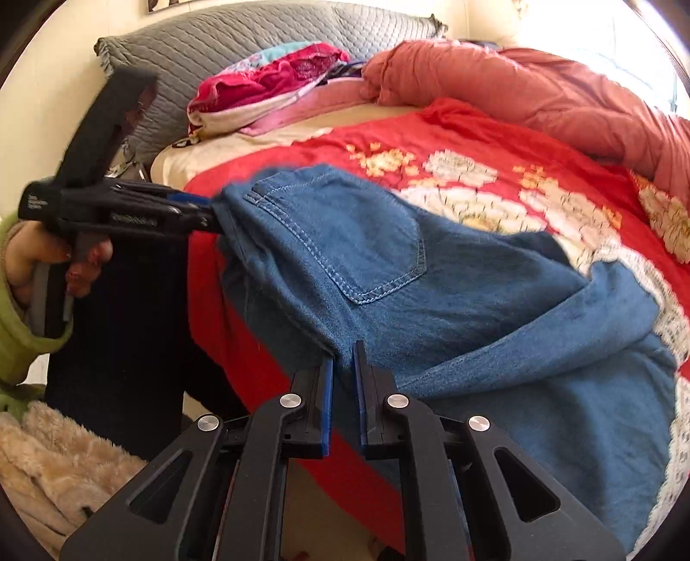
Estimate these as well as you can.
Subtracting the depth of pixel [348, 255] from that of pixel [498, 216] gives 9.5 cm.
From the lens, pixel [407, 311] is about 13.5 cm away.
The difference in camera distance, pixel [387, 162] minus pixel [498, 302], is 24.1 cm.
